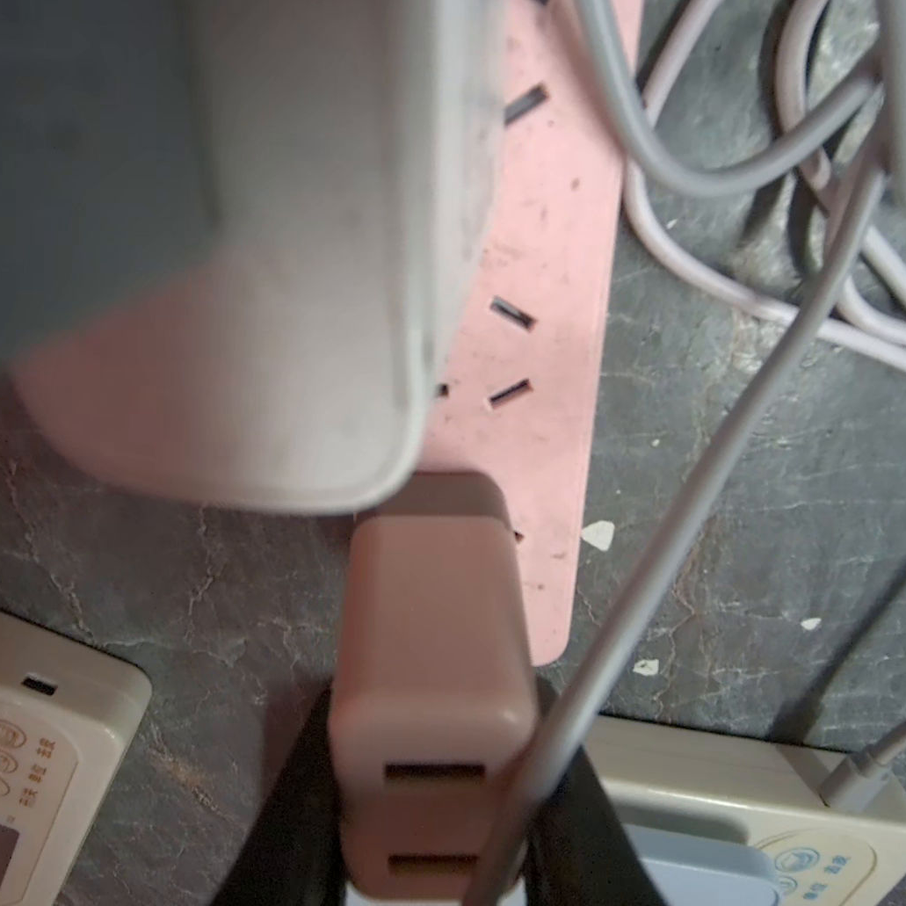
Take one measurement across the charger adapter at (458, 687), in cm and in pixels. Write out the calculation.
Physical span ≈ 2.5 cm
Edges: (332, 687), (536, 687)
Span in pixels = 536 - 332 = 204 px
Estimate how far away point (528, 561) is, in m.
0.116
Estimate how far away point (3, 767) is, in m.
0.178
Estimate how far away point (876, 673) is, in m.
0.163
